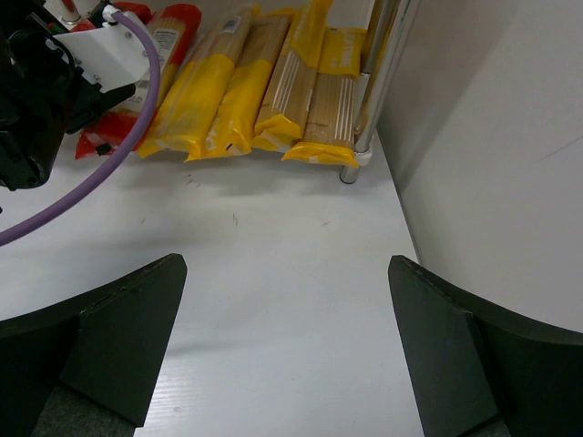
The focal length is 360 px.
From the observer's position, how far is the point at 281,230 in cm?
46.8

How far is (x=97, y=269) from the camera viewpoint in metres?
0.421

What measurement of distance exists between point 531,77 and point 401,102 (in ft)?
0.793

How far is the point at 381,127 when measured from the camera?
609 millimetres

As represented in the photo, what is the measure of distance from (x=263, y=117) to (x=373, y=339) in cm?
28.3

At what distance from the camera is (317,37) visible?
1.641 ft

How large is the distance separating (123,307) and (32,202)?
0.465 meters

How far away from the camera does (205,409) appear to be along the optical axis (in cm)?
35.8

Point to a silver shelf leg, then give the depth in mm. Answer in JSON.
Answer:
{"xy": [378, 82], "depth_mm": 365}

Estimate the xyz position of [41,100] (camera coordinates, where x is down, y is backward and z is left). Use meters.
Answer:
(-0.087, -0.267, 0.195)

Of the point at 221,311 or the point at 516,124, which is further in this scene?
the point at 221,311

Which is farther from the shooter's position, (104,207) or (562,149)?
(104,207)

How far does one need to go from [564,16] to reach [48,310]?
367 millimetres

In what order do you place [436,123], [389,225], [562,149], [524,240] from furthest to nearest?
[389,225]
[436,123]
[524,240]
[562,149]

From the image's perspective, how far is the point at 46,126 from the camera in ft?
0.896

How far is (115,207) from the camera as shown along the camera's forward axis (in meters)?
0.466

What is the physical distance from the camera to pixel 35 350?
0.233 ft

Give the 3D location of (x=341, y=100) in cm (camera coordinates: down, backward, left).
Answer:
(-14.7, -45.6, -5.3)
